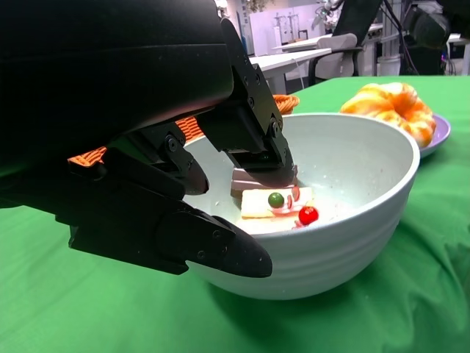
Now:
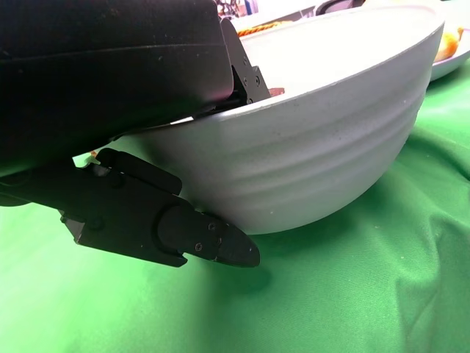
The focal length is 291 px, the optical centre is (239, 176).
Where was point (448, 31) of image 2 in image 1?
[424, 126]
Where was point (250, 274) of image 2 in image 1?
[268, 331]
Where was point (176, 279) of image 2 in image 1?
[205, 331]
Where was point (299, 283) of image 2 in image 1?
[307, 342]
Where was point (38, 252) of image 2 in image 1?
[73, 296]
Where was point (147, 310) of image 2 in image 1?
out of view
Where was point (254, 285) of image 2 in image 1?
[271, 341]
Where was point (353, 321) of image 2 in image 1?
out of view
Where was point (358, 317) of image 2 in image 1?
out of view
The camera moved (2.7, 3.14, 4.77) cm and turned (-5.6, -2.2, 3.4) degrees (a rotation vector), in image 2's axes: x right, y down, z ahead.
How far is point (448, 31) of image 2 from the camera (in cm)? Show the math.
Match in image 1: (424, 126)
Lens distortion: small
Corrected for the turn = (424, 126) rotated by (5.6, 2.2, -3.4) degrees = (441, 83)
Parallax in y = 83 − 31 = 52 px
Pixels from centre = 83 − 176 = -93 px
Depth = (focal length × move down − pixels from centre × move ahead) ÷ parallax = (291 × 3.14 − (-93) × 4.77) ÷ 52 = (913.74 − (-443.61)) ÷ 52 = 1357.35 ÷ 52 = 26.1 cm
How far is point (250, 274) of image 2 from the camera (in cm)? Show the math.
Match in image 1: (268, 331)
Lens distortion: small
Corrected for the turn = (268, 331) rotated by (5.6, 2.2, -3.4) degrees = (286, 295)
Parallax in x = 286 − 250 = 36 px
Pixels from centre = 286 − 239 = 47 px
Depth = (focal length × move right − pixels from centre × move ahead) ÷ parallax = (291 × 2.7 − 47 × 4.77) ÷ 36 = (785.7 − 224.19) ÷ 36 = 561.51 ÷ 36 = 15.6 cm
